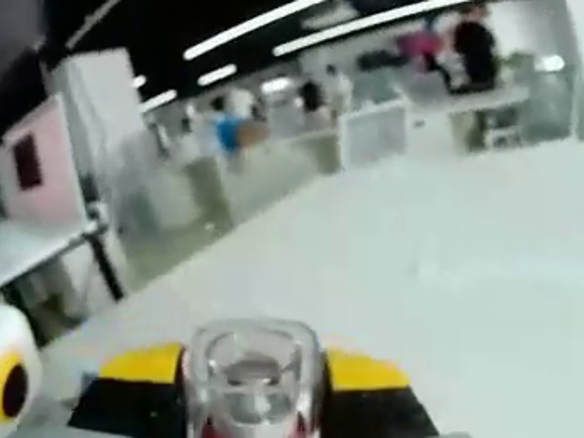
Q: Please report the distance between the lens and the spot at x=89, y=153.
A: 314.6 centimetres
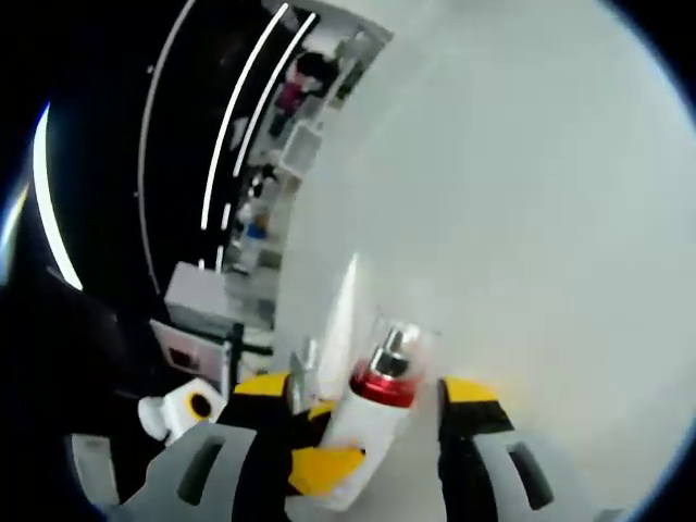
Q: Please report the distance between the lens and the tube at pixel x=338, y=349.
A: 21.1 centimetres
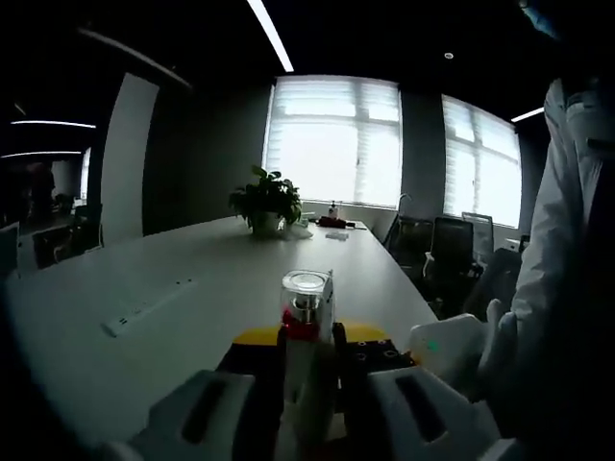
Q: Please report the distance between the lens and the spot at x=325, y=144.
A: 238.3 centimetres
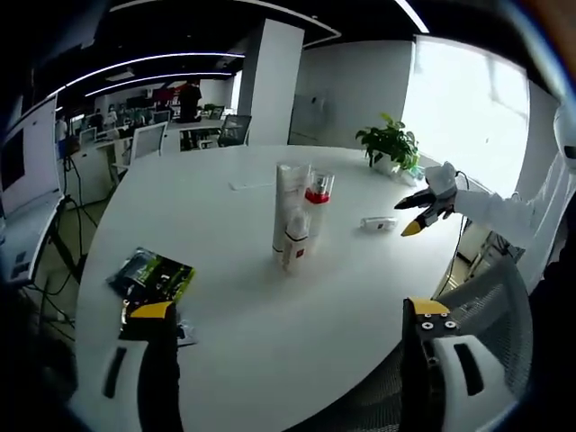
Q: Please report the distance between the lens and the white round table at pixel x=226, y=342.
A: 20.0 centimetres
